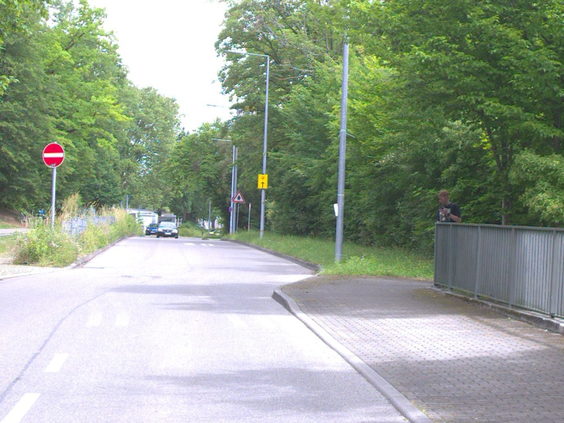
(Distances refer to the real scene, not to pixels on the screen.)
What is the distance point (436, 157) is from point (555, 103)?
43.0 ft

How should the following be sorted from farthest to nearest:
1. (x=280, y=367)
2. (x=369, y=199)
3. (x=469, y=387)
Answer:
(x=369, y=199)
(x=280, y=367)
(x=469, y=387)

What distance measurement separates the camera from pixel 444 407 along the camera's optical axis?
10.7 metres

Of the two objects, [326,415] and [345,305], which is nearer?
[326,415]

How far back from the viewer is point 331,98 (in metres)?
54.7

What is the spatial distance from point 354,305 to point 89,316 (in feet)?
13.2

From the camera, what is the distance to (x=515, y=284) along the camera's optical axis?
1917cm

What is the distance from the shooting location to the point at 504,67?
68.5ft

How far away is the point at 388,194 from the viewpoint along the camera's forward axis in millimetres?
40291

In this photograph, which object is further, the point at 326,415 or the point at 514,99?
the point at 514,99

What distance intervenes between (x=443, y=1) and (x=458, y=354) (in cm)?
836

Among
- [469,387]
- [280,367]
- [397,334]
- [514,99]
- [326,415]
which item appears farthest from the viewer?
[514,99]

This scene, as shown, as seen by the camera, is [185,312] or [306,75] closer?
[185,312]

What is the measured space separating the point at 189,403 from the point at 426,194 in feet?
79.9

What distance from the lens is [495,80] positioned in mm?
20390

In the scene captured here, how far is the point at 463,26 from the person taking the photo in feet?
73.1

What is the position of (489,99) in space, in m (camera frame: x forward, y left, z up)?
(19.81, -2.89, 1.55)

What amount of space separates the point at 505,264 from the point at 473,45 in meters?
4.37

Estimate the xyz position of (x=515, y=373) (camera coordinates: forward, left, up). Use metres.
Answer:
(12.60, -2.07, -1.43)

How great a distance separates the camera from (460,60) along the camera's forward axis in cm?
1947

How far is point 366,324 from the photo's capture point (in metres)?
17.8

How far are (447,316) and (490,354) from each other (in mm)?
4777

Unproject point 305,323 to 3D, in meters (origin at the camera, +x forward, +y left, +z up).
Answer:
(18.32, -0.30, -1.43)
